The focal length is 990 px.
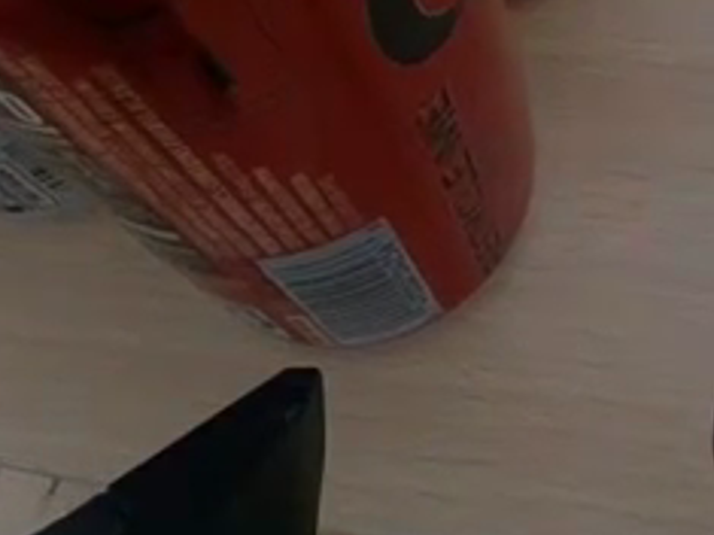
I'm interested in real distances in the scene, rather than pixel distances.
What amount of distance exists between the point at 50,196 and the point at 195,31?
0.094 m

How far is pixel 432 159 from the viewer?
0.390 ft

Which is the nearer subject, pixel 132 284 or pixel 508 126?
pixel 508 126

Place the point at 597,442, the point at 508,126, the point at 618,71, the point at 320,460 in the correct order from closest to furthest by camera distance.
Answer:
the point at 320,460, the point at 508,126, the point at 597,442, the point at 618,71

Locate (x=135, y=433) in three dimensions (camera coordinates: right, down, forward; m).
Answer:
(-0.039, 0.029, 0.179)

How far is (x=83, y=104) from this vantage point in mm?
94

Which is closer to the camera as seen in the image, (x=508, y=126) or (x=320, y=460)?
(x=320, y=460)

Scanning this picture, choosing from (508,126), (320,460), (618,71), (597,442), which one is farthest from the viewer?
(618,71)

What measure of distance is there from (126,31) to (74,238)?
0.119 meters

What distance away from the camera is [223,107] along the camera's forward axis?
9.7 centimetres

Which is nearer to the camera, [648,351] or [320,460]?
[320,460]

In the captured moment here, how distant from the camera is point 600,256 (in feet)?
0.548

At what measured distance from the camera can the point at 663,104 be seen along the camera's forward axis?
0.174 metres

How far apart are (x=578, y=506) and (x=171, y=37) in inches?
3.97

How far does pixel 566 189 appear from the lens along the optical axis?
0.173 meters

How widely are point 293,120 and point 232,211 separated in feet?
0.054

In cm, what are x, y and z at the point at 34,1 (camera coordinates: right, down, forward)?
(-2.6, -2.1, 8.1)

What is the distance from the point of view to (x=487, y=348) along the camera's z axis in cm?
16.6

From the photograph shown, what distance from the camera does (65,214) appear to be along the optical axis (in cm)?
18.0

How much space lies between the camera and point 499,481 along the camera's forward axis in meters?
0.157

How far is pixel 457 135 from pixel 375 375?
0.062 m

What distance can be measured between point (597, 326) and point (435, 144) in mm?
60

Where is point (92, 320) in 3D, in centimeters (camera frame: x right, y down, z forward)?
(-4.9, 1.0, 19.0)
